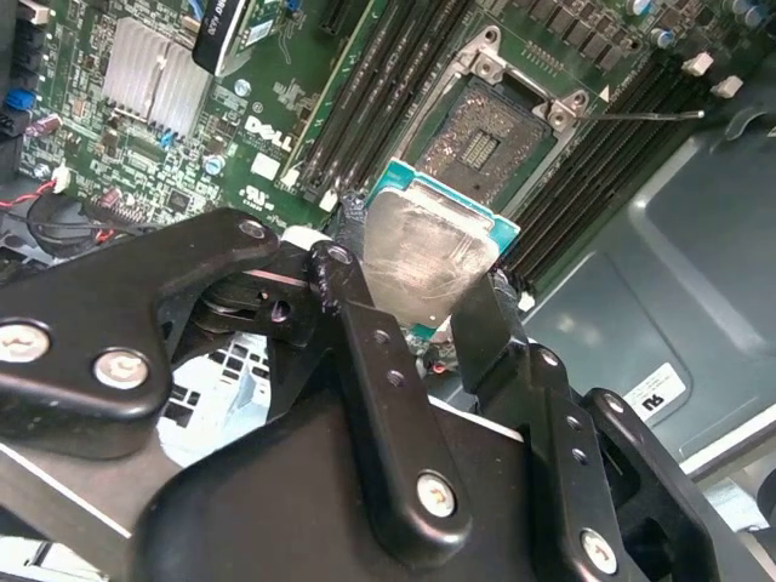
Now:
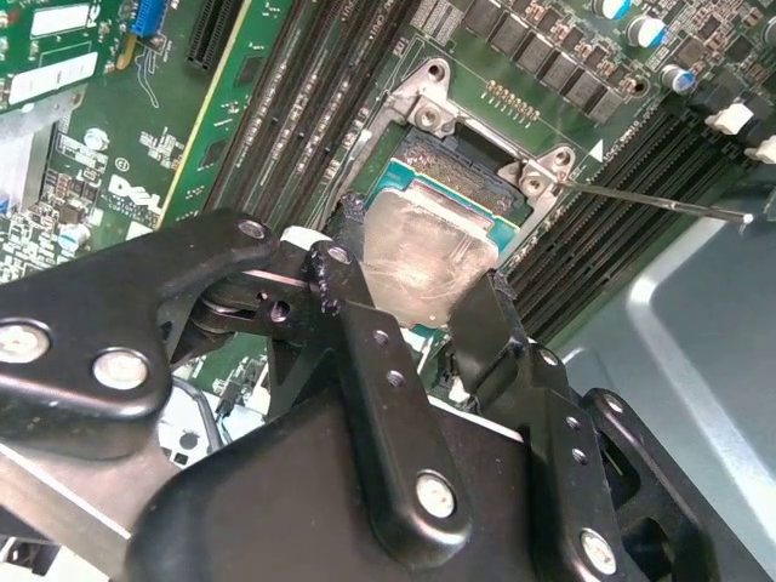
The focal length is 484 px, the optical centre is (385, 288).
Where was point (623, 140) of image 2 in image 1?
[624, 85]
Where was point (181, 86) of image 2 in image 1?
[308, 47]
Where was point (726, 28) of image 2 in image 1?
[695, 1]
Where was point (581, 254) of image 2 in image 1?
[593, 174]
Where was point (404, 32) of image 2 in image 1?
[470, 7]
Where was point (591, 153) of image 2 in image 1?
[600, 95]
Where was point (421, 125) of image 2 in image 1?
[480, 74]
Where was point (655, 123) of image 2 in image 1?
[646, 70]
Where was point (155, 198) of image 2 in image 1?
[278, 134]
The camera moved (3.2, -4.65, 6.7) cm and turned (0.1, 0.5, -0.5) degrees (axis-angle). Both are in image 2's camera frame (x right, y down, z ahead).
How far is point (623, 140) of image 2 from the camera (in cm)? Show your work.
In image 1: (624, 85)
Lens distortion: small
With the camera's turn undone = (624, 85) rotated by (-0.1, -0.5, 0.5) degrees = (620, 89)
Parallax in y = 89 - 140 = -51 px
Pixels from centre = 89 - 288 = -199 px
Depth = (focal length · move down - pixels from centre · move ahead) / parallax = (484 · (-4.65) - (-199) · 6.7) / (-51) = (-2250.6 - (-1333.3)) / (-51) = -917.3 / (-51) = 18.0 cm
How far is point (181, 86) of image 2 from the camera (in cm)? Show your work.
In image 1: (308, 47)
Lens distortion: small
With the camera's turn undone = (308, 47) rotated by (-0.1, -0.5, 0.5) degrees = (306, 47)
Parallax in x = 306 - 181 = 125 px
Pixels from centre = 306 - 385 = -79 px
Depth = (focal length · move right - pixels from centre · move ahead) / parallax = (484 · 3.2 - (-79) · 6.7) / 125 = (1548.8 - (-529.3)) / 125 = 2078.1 / 125 = 16.6 cm
